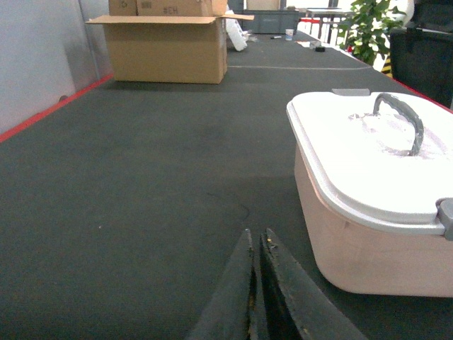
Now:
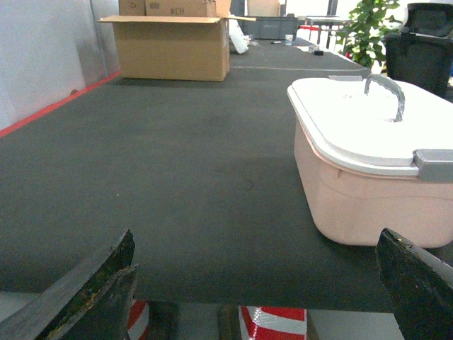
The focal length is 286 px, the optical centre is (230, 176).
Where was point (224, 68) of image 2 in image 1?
[221, 69]
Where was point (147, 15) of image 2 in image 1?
[139, 15]
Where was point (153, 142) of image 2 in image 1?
[142, 159]
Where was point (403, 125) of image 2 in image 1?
[421, 164]
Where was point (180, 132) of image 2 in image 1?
[172, 145]
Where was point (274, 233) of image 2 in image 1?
hidden
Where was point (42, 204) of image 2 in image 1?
[15, 240]
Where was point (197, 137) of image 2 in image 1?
[190, 152]
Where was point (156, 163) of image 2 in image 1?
[145, 186]
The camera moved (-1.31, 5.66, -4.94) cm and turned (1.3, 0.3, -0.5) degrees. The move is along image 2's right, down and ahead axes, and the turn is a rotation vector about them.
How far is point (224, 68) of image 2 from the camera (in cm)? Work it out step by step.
Match in image 1: (221, 69)
Lens distortion: small
With the camera's turn undone = (221, 69) rotated by (-1.3, -0.3, 0.5) degrees = (220, 76)
Parallax in y = 76 − 68 = 8 px, too small to triangulate
Estimated depth ≈ 124.5 cm
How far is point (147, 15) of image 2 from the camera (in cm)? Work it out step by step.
Match in image 1: (139, 15)
Lens distortion: small
With the camera's turn undone = (139, 15) rotated by (-1.3, -0.3, 0.5) degrees = (140, 22)
Parallax in x = 140 − 147 = -7 px, too small to triangulate
Estimated depth ≈ 114.8 cm
